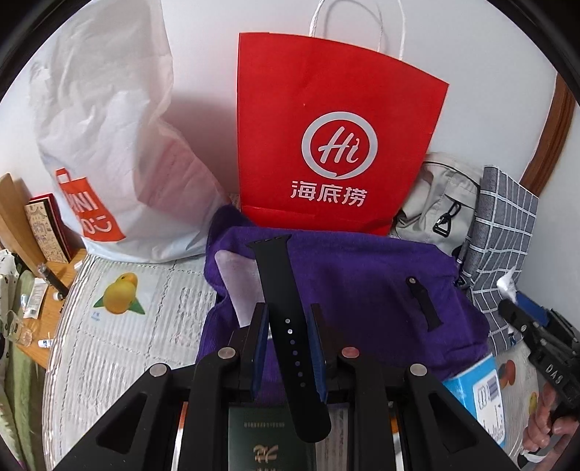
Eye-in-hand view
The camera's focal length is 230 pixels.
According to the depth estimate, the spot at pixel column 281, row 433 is 0.120 meters from the camera.
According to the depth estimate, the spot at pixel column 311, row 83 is 0.182 meters from the camera.
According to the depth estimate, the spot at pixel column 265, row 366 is 0.205 meters from the camera.
